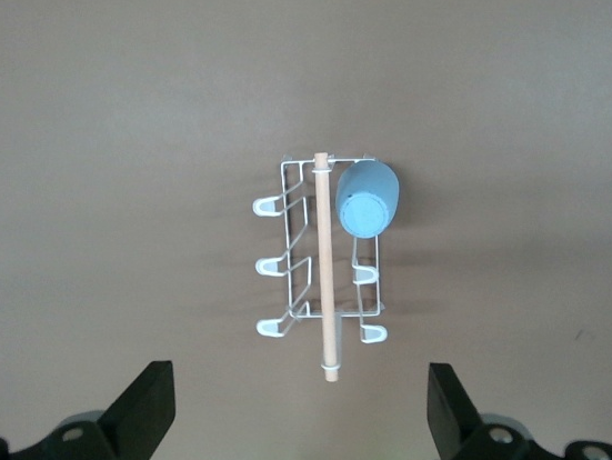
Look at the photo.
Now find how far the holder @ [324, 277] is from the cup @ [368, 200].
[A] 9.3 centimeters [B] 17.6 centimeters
A
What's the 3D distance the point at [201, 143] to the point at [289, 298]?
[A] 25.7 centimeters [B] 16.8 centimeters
A
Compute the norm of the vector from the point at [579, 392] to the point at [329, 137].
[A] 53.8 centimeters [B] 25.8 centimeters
A
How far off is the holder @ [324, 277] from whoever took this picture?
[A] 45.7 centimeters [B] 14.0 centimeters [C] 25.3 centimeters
A
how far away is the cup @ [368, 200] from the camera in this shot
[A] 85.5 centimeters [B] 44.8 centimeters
B
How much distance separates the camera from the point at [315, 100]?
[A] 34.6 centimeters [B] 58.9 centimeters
B
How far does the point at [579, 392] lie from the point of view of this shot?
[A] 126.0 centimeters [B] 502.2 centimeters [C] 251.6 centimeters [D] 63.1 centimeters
D
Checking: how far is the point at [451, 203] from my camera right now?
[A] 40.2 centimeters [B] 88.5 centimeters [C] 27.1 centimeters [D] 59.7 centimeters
D
